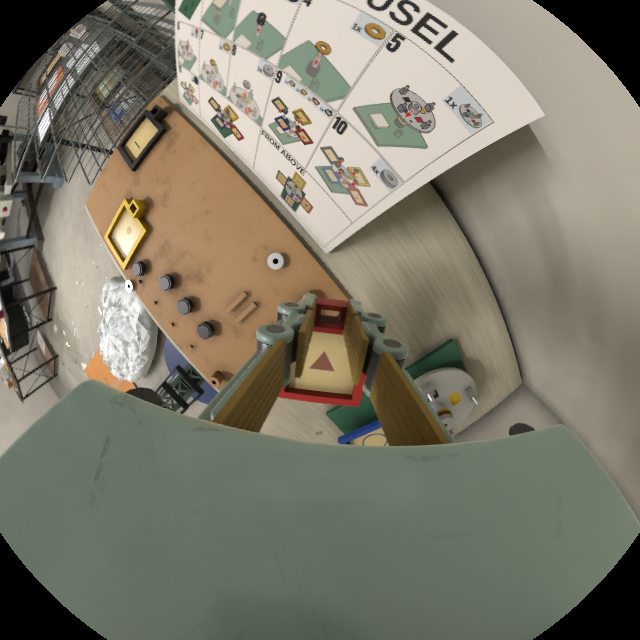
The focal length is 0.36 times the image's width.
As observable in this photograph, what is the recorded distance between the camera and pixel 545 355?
254 mm

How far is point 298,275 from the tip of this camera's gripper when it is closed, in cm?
15.2

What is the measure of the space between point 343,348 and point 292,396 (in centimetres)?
8.3

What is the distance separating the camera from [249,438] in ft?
0.097

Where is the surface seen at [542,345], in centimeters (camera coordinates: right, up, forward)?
(36.5, -4.2, 25.3)

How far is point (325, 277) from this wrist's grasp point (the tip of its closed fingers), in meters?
0.144

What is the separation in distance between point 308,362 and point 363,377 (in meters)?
0.063

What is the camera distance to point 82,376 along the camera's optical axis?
1571 mm

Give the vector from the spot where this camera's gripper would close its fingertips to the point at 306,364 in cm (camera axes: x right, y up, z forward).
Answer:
(-2.4, -4.8, 5.5)

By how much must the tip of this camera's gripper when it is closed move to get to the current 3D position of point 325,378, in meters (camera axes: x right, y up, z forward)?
(-0.003, -0.066, 0.061)

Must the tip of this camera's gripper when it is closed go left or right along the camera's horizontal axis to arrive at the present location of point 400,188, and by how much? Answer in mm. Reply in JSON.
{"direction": "right", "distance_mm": 54}

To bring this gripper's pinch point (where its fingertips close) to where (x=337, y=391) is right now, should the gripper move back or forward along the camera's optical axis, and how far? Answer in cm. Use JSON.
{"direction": "forward", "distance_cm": 6.6}

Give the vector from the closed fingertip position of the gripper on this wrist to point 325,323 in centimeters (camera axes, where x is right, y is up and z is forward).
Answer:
(-0.4, -0.2, 1.4)

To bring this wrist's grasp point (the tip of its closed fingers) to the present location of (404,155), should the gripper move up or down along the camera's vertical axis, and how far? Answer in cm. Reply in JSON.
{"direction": "up", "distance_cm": 11.8}

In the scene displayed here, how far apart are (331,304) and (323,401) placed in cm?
12.0

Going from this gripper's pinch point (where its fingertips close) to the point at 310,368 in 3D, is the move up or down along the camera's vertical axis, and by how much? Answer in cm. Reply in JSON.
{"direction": "down", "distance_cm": 5.3}

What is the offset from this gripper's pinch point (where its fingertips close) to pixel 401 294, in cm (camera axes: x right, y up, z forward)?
(11.6, 4.1, 13.9)

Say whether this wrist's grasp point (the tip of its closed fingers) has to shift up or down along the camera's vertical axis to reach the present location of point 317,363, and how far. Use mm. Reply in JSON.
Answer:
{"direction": "down", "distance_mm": 47}

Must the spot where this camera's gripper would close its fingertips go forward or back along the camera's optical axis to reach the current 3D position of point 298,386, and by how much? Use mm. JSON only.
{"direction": "forward", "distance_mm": 66}

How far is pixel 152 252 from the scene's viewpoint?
12.87 inches
